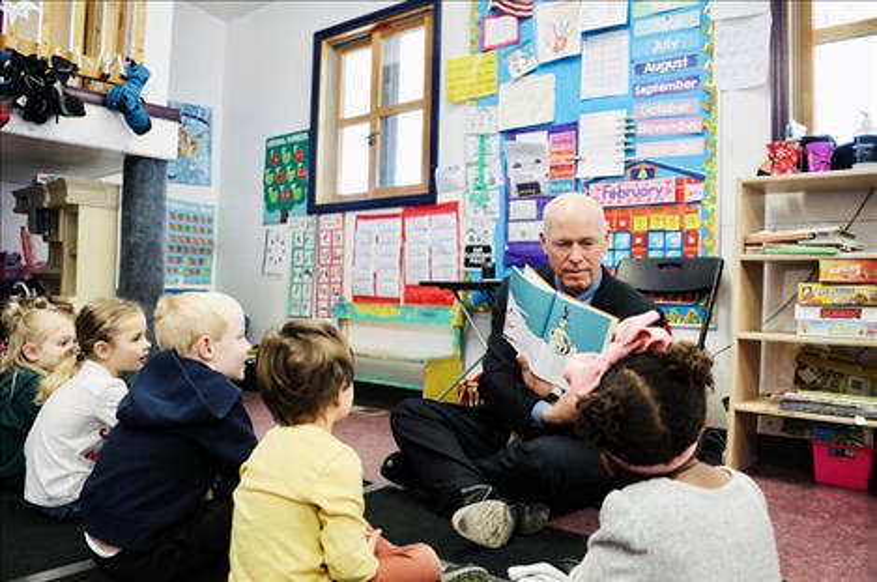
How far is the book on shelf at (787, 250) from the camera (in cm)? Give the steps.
Edges: (745, 248), (840, 250)
Real size ≈ 33.0 cm
Apparent size = √((840 - 745)² + (250 - 248)²) = 95 px
Focal length ≈ 690 px
Distance = focal length × real size / apparent size = 690 × 33.0 / 95 = 239.7 cm
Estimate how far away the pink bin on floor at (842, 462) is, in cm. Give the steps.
Edges: (813, 465), (873, 465)
Real size ≈ 20.7 cm
Apparent size = 873 - 813 = 60 px
Distance = focal length × real size / apparent size = 690 × 20.7 / 60 = 238.1 cm
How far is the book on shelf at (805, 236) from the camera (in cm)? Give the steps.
Edges: (744, 237), (850, 234)
Real size ≈ 37.4 cm
Apparent size = √((850 - 744)² + (237 - 234)²) = 106 px
Distance = focal length × real size / apparent size = 690 × 37.4 / 106 = 243.5 cm
